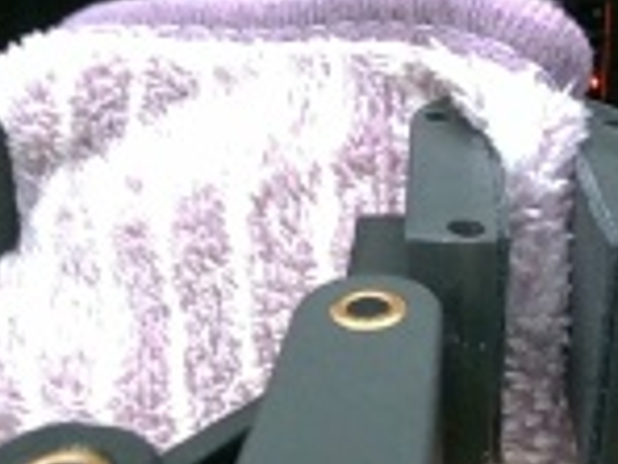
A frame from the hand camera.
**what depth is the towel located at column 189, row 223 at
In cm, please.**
15.0 cm

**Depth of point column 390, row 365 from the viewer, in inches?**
2.5 in

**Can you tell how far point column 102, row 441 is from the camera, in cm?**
6.1 cm

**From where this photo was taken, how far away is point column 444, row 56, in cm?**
10.9 cm

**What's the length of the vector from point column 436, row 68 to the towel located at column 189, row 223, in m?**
0.057 m

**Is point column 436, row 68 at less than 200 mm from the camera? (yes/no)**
Yes

